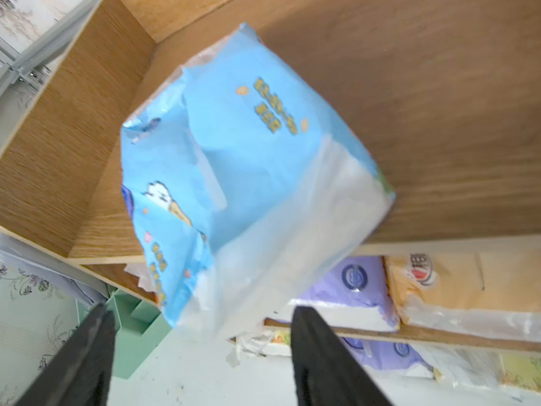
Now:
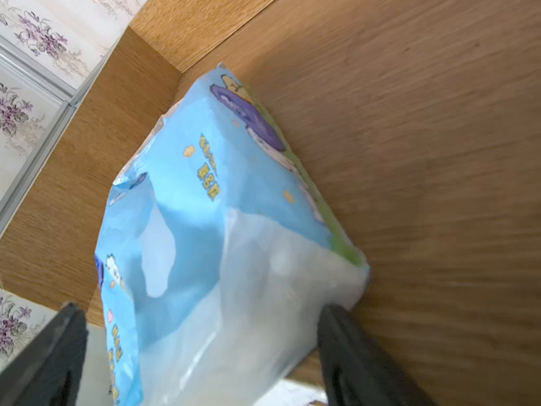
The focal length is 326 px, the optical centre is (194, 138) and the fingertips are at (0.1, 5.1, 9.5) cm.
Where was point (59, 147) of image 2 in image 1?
[45, 93]
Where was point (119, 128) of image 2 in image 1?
[100, 84]
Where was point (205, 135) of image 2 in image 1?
[263, 78]
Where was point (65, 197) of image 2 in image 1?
[52, 142]
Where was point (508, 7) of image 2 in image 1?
[445, 4]
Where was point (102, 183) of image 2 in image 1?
[86, 134]
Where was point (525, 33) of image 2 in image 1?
[457, 20]
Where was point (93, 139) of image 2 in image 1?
[77, 91]
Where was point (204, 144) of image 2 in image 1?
[261, 86]
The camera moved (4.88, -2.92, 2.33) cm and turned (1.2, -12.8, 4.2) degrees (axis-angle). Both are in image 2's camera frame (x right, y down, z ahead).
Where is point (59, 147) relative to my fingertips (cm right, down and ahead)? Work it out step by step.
Same point in image 1: (45, 93)
Lens distortion: small
Without the rotation = (45, 93) rotated by (-1.2, 12.8, -4.2) degrees = (124, 111)
Disparity in x = 124 - 59 = 65 px
Pixels from centre = 124 - 194 = -70 px
Depth = (focal length · move right - pixels from centre · move ahead) / disparity = (326 · 4.88 - (-70) · 2.33) / 65 = (1590.88 - (-163.1)) / 65 = 1753.98 / 65 = 27.0 cm
Right of the camera ≈ -11.2 cm
Down from the camera ≈ 0.6 cm
From the fingertips = (right, down, depth) - fingertips = (-11.2, 0.6, 27.0) - (0.1, 5.1, 9.5) = (-11.3, -4.5, 17.5) cm
Is that point where the fingertips would close? no
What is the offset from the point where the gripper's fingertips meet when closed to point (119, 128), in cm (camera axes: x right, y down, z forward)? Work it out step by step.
Same point in image 1: (100, 84)
Lens distortion: small
Without the rotation = (100, 84) rotated by (-1.2, 12.8, -4.2) degrees = (172, 97)
Disparity in x = 172 - 119 = 53 px
Pixels from centre = 172 - 194 = -22 px
Depth = (focal length · move right - pixels from centre · move ahead) / disparity = (326 · 4.88 - (-22) · 2.33) / 53 = (1590.88 - (-51.26)) / 53 = 1642.14 / 53 = 31.0 cm
Right of the camera = (x - centre x) · depth / focal length = (119 - 194) · 31.0 / 326 = -7.1 cm
Down from the camera = (y - centre y) · depth / focal length = (128 - 138) · 31.0 / 326 = -1.0 cm
From the fingertips = (right, down, depth) - fingertips = (-7.1, -1.0, 31.0) - (0.1, 5.1, 9.5) = (-7.2, -6.1, 21.5) cm
Is that point where the fingertips would close? no
